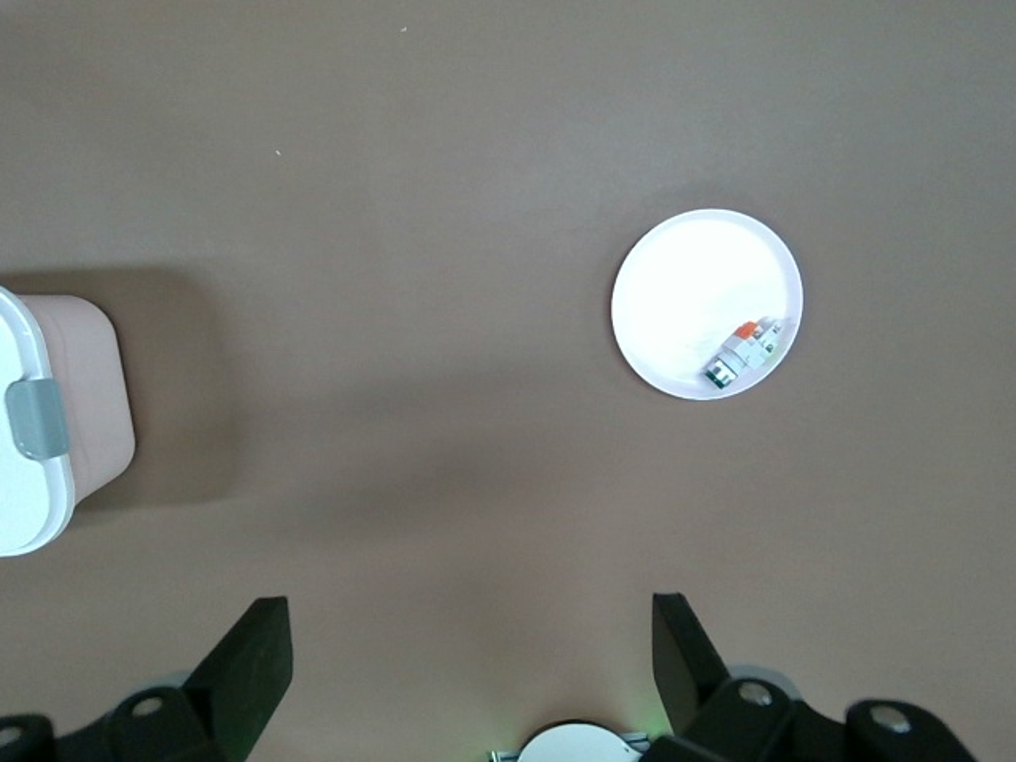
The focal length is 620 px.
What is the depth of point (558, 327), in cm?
62.2
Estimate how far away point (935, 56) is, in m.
0.565
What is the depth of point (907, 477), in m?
0.642
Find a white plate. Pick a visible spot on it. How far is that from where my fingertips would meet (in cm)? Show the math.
Where the fingertips would meet: at (471, 607), depth ≈ 16.4 cm
White plate: at (710, 270), depth ≈ 60.3 cm
Forward = object depth - fingertip depth = 60.3 - 16.4 = 43.9 cm
Right of the fingertips ≈ 20.6 cm
Down from the fingertips ≈ -17.1 cm
Straight-line distance = sqrt(forward^2 + right^2 + down^2) = sqrt(43.9^2 + 20.6^2 + (-17.1)^2) = 51.4 cm
